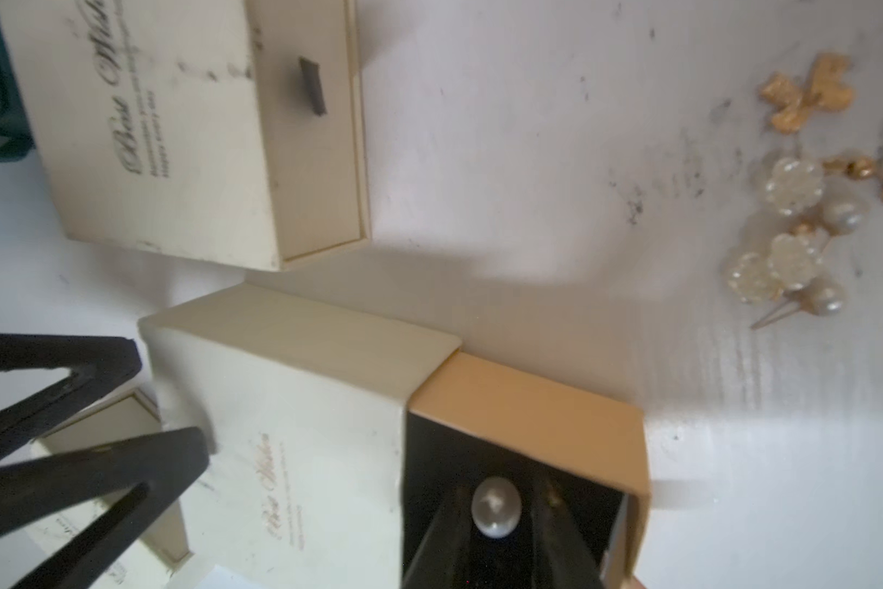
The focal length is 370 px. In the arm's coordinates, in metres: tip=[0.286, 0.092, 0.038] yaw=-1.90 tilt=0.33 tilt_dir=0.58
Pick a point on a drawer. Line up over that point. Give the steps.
Drawer: at (534, 405)
Where the gripper would land: (513, 438)
Gap right in the picture ≈ 0.009 m
Gap up in the picture ≈ 0.021 m
Picture right, in the arm's axes = (cos(yaw), sin(yaw)) = (cos(-1.90), sin(-1.90)) = (-0.323, -0.946)
Picture up, in the arm's axes = (-sin(yaw), cos(yaw)) = (0.946, -0.323)
Move = gap right × picture right + gap up × picture up = 0.009 × (-0.323, -0.946) + 0.021 × (0.946, -0.323) = (0.017, -0.015) m
Target = tip + move = (0.286, 0.092) + (0.017, -0.015) = (0.303, 0.077) m
Length of the move = √(0.017² + (-0.015)²) = 0.023 m
Lined up to begin with (within 0.02 m)? 0.023 ≥ 0.02, so no
